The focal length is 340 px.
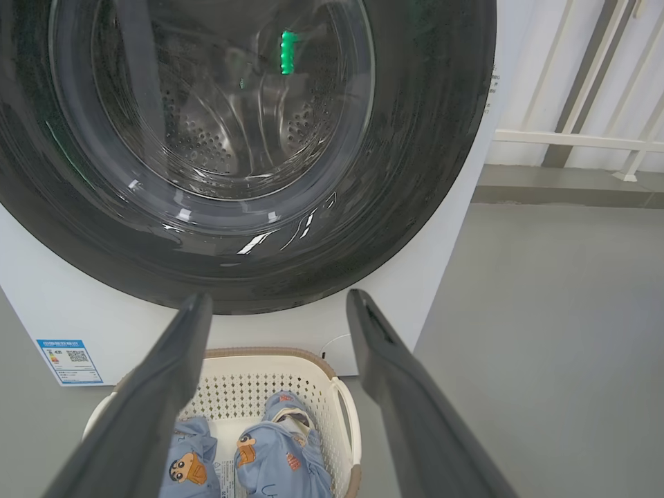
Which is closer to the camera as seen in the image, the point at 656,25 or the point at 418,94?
the point at 418,94

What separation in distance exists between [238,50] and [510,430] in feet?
2.116

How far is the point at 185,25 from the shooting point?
303mm

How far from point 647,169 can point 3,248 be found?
2008mm

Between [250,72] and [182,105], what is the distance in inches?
3.20

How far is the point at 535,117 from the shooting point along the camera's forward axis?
133.5 cm

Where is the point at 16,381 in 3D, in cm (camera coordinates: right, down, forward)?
(-51.6, 22.0, 49.4)

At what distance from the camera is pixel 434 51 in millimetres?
284

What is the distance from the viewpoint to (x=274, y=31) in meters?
0.313

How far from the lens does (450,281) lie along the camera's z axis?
872 mm

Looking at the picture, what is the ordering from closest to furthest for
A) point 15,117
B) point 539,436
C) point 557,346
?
point 15,117
point 539,436
point 557,346

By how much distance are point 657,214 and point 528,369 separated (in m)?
1.097

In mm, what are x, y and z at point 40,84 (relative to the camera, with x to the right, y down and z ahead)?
(-259, -147, 266)

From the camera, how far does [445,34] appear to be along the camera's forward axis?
10.82 inches

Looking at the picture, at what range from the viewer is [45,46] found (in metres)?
0.254

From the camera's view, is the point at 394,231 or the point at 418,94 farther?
the point at 394,231

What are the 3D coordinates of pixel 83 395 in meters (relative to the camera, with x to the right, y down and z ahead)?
(-0.391, 0.233, 0.496)

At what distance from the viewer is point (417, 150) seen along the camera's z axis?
1.084 ft

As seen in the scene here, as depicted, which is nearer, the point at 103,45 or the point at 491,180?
the point at 103,45

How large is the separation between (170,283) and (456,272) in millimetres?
733

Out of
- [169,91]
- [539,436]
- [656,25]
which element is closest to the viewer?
[169,91]

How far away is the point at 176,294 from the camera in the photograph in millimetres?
373

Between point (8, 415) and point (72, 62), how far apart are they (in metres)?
0.523
